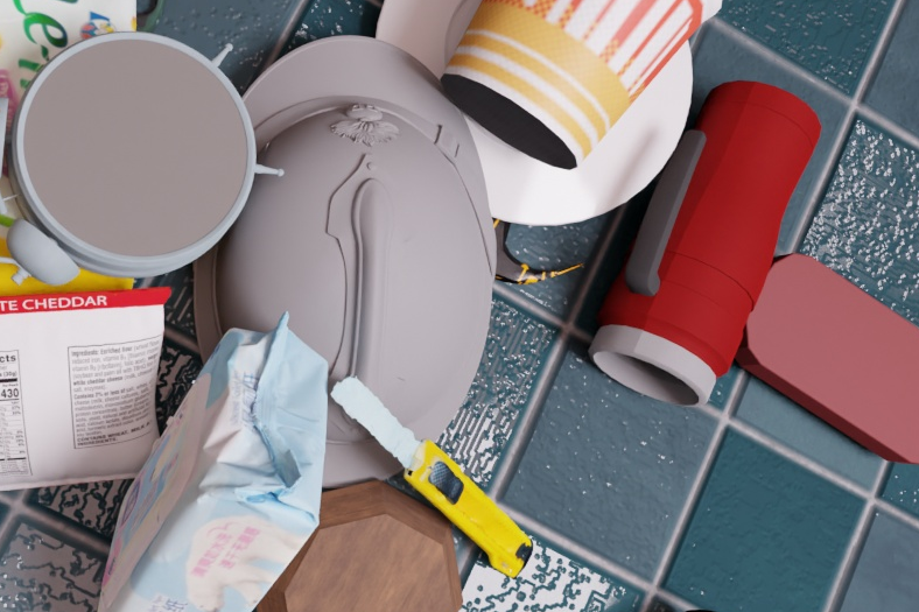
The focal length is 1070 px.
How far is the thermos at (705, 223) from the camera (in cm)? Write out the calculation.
Edges: (773, 87), (641, 394)
Actual size across the line of sight ≈ 21.0 cm
Size in pixels = √((773 − 641)² + (394 − 87)²) = 334 px
Depth = focal length × actual size / size in pixels = 1070 × 21.0 / 334 = 67.3 cm
